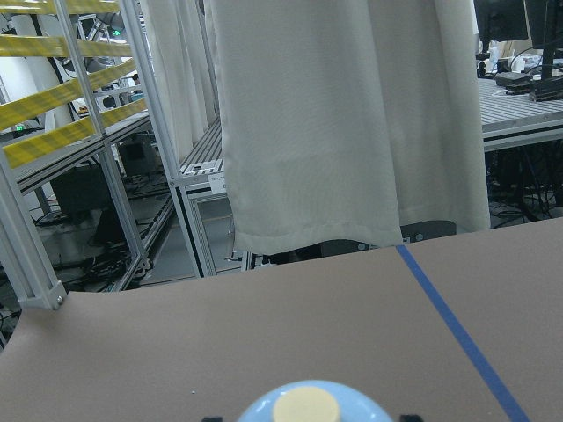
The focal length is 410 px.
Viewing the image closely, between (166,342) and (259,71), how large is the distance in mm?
717

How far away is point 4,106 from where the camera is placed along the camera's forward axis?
144.3 centimetres

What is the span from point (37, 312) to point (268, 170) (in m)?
0.647

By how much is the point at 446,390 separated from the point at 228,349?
171mm

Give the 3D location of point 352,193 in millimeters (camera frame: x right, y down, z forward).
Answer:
(177, -47, 1018)

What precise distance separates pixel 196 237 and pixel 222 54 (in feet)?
1.513

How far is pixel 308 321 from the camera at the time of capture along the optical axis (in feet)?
1.183

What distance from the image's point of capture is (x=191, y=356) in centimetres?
34.4

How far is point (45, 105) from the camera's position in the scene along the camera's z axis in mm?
1678

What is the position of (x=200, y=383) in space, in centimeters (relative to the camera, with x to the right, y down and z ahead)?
(-6.2, 13.1, 31.2)

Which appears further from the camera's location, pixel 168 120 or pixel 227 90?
pixel 168 120

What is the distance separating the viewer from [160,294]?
1.450 ft

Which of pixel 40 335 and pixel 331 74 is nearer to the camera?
pixel 40 335

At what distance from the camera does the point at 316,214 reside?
1.067 meters

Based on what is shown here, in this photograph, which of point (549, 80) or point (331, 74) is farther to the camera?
point (549, 80)

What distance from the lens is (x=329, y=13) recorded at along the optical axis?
876 millimetres

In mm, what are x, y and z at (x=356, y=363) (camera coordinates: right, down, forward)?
(56, 113, 304)

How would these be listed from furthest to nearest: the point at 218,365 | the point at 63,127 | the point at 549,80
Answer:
the point at 63,127 → the point at 549,80 → the point at 218,365

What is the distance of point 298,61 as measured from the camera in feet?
3.058

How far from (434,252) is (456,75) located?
1.946 feet

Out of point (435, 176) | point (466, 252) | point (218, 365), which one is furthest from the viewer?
point (435, 176)

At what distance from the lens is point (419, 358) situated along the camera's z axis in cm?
29.8

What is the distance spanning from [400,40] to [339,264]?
68.3 cm
